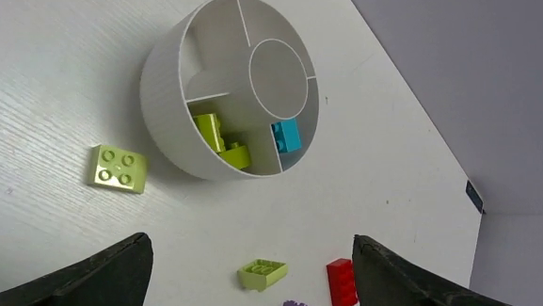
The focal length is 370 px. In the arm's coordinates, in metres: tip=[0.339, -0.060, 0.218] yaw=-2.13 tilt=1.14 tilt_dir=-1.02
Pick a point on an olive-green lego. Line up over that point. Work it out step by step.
Olive-green lego: at (117, 169)
Where the gripper would land: (84, 233)
Error right in the picture ≈ 0.017 m
Error up in the picture ≈ 0.053 m
Picture right, in the arm's axes = (cos(yaw), sin(yaw)) = (cos(-2.13), sin(-2.13)) = (-0.531, -0.848)
Picture up, in the arm's axes = (-sin(yaw), cos(yaw)) = (0.848, -0.531)
Move = error right × picture right + error up × picture up = 0.017 × (-0.531, -0.848) + 0.053 × (0.848, -0.531) = (0.036, -0.043) m
Goal = tip + move = (0.339, -0.060) + (0.036, -0.043) = (0.375, -0.103) m
Distance to move = √(0.036² + (-0.043)²) = 0.056 m
Lined up before the move (within 0.02 m)? 0.056 ≥ 0.02, so no
